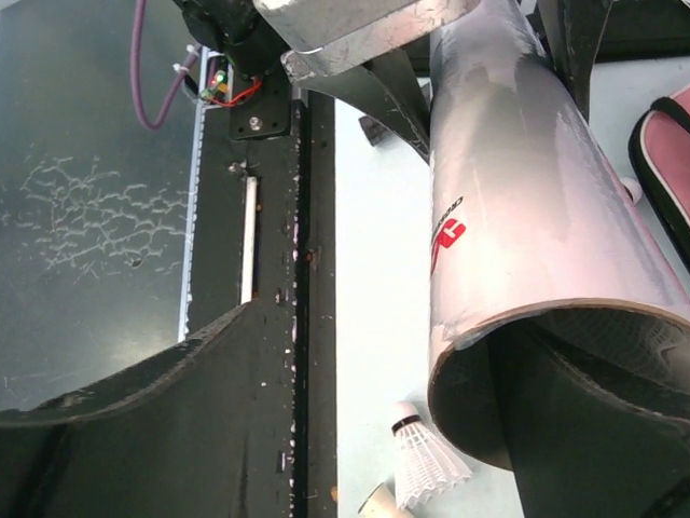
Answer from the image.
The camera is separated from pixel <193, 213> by 51.8 centimetres.
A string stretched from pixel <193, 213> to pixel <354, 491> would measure 32.6 centimetres.
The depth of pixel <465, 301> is 9.4 centimetres.
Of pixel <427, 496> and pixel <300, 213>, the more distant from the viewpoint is pixel <300, 213>.
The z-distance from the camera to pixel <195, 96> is 55.7 centimetres.
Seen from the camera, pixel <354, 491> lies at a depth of 40.5 centimetres.
